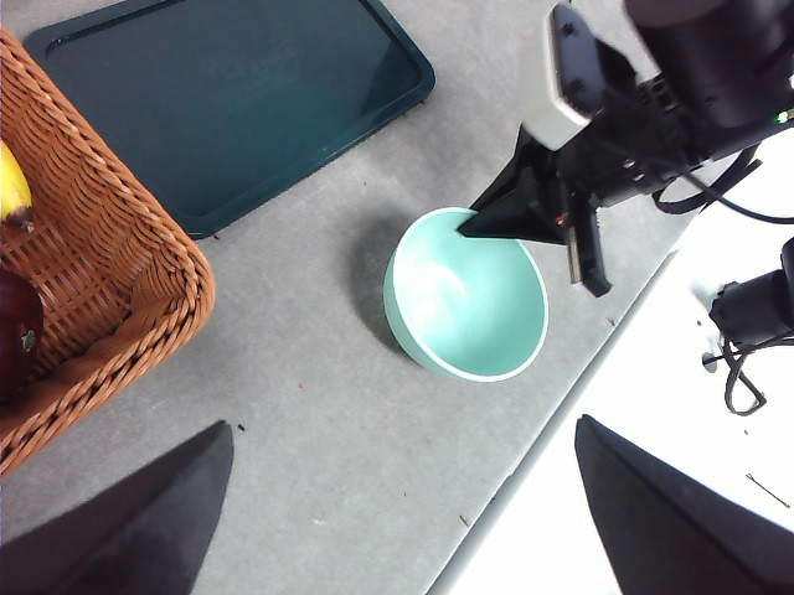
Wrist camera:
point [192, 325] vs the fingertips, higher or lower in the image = higher
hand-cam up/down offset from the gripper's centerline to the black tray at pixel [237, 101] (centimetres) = 6 up
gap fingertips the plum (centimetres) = 23
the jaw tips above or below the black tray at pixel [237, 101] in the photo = below
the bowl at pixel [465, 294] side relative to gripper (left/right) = right
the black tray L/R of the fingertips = left
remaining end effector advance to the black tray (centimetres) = 32
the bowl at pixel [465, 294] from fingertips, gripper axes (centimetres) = 4 right; 8 down; 30 forward
